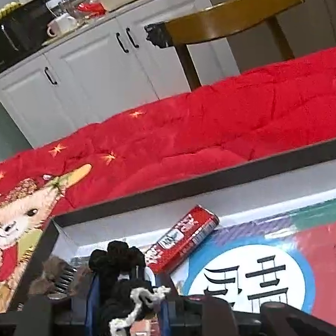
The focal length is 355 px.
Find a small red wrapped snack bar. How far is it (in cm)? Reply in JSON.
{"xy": [183, 238], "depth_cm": 23.4}
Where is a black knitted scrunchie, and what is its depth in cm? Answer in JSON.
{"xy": [116, 274], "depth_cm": 14.1}
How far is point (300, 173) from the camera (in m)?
0.22
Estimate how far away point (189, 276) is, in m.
0.22
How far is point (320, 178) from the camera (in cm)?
21.2
